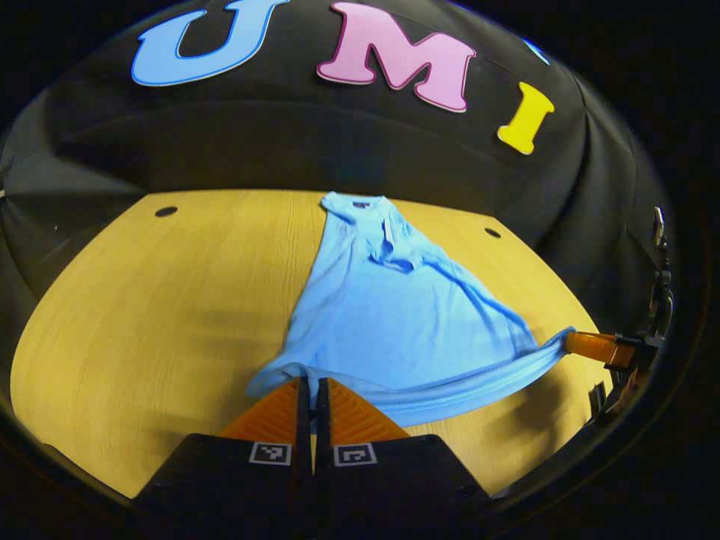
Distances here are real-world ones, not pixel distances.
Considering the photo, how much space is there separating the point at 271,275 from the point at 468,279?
283mm

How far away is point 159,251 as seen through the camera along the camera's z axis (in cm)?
27.5

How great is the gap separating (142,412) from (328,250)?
0.33 meters

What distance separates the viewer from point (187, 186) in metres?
0.45

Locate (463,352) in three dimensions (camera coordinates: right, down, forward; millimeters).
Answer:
(122, 103, 243)

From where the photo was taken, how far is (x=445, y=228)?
532 mm

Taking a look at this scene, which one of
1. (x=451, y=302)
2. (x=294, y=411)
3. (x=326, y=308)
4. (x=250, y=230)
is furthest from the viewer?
(x=250, y=230)

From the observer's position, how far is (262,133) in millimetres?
398

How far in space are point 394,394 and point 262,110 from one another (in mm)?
555

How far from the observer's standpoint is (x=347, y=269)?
12.37 inches

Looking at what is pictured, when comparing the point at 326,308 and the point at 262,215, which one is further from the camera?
the point at 262,215

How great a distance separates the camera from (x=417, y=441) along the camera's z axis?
0.07m

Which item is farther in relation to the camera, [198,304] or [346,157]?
[346,157]

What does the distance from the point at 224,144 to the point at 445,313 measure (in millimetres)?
548

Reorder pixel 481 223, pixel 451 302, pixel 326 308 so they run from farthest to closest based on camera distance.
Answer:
pixel 481 223 → pixel 451 302 → pixel 326 308

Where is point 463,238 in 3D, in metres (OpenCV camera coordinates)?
(0.239, -0.079, 0.509)

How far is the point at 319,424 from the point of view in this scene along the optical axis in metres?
0.08

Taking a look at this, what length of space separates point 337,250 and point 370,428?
289 millimetres

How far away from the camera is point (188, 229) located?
33.6 centimetres

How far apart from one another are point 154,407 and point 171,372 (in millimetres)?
46

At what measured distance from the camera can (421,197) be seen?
61.5 cm

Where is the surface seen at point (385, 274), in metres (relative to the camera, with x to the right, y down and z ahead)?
(0.036, 0.007, 0.325)

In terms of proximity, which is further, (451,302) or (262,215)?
(262,215)
